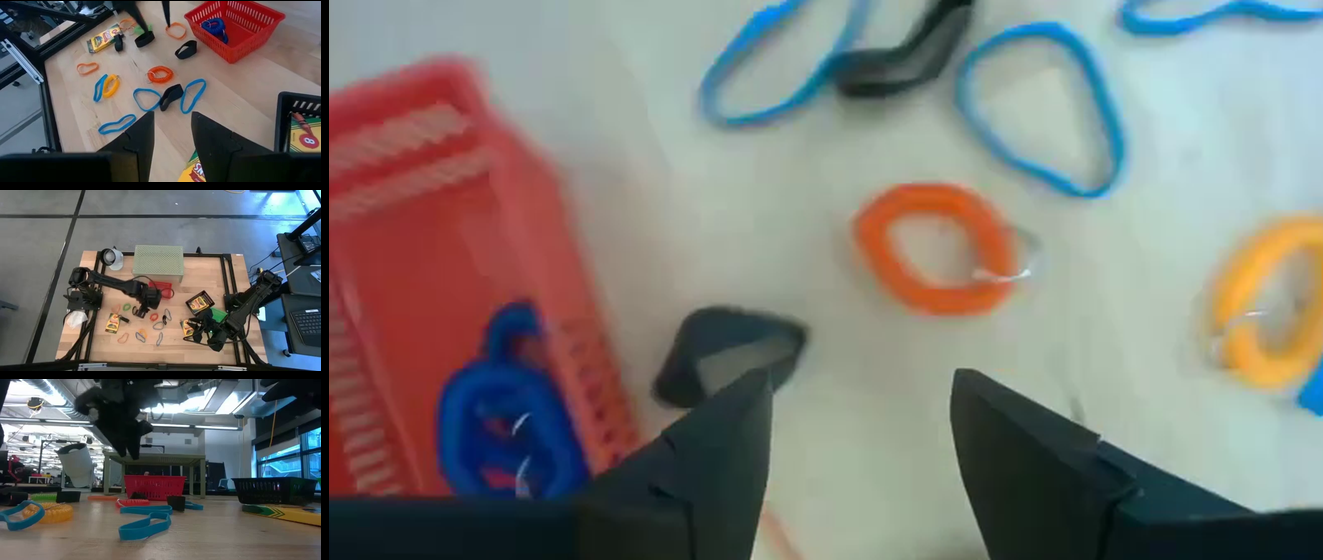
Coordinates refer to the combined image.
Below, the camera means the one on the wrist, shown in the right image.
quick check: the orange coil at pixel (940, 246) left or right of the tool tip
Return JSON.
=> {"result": "right"}
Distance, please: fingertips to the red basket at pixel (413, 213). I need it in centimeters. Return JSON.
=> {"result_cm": 19}
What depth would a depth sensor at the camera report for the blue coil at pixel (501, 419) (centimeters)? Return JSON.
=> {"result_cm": 18}
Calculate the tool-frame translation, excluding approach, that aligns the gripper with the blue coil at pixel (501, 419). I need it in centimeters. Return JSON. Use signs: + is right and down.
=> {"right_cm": -12, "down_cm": 5}
